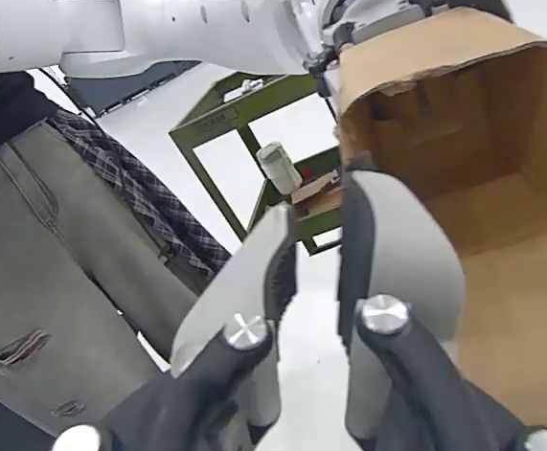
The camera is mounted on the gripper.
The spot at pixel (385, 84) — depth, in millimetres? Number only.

157

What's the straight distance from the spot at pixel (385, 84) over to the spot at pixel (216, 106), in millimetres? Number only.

823

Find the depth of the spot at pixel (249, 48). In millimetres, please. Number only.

441

